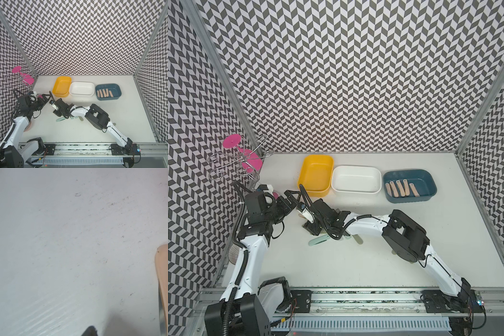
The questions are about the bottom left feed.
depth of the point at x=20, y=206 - 17.0 centimetres
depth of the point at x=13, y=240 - 15.8 centimetres
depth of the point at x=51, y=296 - 13.2 centimetres
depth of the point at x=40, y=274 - 14.1 centimetres
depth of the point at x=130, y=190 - 14.6 centimetres
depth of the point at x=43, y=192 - 17.0 centimetres
